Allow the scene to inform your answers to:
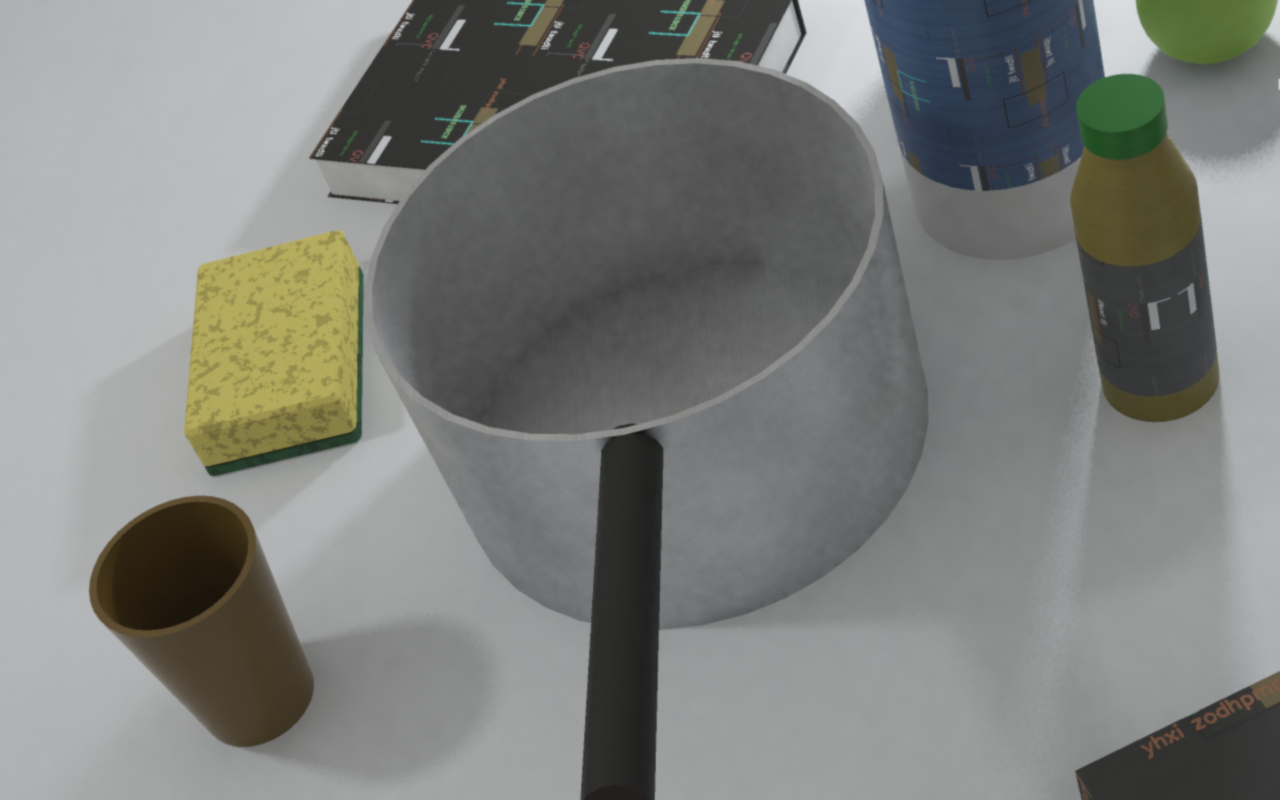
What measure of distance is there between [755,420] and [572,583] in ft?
0.369

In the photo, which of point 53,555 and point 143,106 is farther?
point 143,106

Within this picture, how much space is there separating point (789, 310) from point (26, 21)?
0.535 m

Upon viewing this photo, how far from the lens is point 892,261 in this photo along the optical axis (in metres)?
0.856

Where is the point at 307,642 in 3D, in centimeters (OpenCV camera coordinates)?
(-13.2, 9.7, 92.9)

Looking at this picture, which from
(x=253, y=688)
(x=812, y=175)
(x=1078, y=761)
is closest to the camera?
(x=1078, y=761)

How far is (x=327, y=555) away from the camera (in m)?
0.958

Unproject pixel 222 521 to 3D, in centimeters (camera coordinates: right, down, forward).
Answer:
(-15.7, 4.6, 87.7)

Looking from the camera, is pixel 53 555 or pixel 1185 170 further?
pixel 53 555

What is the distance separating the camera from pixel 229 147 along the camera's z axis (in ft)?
3.812

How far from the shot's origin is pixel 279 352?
39.54 inches

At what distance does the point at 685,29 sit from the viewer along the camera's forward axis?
1088mm

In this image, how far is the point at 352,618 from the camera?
93.2 centimetres

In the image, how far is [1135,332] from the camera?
0.858 meters

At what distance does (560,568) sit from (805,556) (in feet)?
0.301

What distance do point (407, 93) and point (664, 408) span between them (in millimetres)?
244

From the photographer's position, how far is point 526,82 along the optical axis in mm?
1092

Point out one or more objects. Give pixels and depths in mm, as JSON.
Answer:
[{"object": "bottle", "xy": [1142, 254], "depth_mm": 827}, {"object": "pot", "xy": [645, 313], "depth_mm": 999}]
